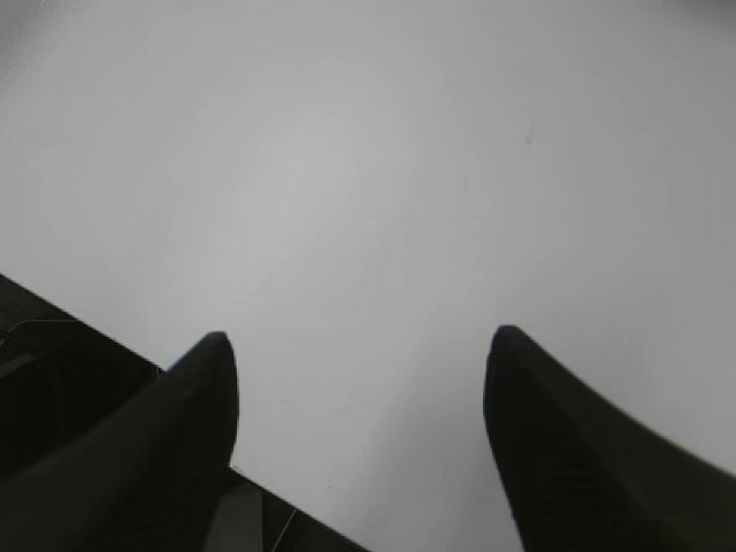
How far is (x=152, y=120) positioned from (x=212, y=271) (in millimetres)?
94

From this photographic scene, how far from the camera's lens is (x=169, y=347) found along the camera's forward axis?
29.1 cm

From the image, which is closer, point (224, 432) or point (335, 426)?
point (224, 432)

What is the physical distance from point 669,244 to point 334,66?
8.30 inches

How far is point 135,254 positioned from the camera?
11.85 inches

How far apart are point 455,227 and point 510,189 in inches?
1.48

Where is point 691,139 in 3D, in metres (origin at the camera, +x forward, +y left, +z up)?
(0.321, -0.181, 0.065)

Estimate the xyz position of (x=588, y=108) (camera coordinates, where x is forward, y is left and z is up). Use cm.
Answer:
(32.3, -12.4, 8.3)

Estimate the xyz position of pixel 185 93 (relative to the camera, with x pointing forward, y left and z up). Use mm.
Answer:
(320, 104, 91)

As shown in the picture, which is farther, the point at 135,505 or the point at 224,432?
the point at 224,432

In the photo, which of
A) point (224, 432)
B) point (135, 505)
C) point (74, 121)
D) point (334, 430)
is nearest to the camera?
point (135, 505)

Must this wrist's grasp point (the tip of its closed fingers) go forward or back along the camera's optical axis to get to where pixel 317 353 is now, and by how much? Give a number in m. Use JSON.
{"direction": "forward", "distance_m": 0.171}

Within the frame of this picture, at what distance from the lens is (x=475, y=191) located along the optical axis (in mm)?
312

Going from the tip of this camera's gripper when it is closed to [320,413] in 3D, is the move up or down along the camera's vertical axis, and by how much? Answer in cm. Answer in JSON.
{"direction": "down", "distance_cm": 5.5}

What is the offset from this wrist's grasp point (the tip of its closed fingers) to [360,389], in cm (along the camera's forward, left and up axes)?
(16.8, 0.4, -4.3)

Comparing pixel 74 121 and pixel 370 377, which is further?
pixel 74 121

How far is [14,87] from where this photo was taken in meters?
0.318

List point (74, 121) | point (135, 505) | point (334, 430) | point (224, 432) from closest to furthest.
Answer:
1. point (135, 505)
2. point (224, 432)
3. point (334, 430)
4. point (74, 121)

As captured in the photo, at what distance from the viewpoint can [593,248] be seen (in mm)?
306

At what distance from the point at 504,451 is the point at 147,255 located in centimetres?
24.2

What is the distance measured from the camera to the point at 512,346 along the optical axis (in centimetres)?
10.7

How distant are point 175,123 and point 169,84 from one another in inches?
0.95

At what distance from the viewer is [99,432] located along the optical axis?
0.267 feet

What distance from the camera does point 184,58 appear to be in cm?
32.5

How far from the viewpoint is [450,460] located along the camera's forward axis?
11.13 inches

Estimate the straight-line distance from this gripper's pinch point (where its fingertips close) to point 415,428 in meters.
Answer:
0.177

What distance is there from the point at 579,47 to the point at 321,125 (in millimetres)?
157
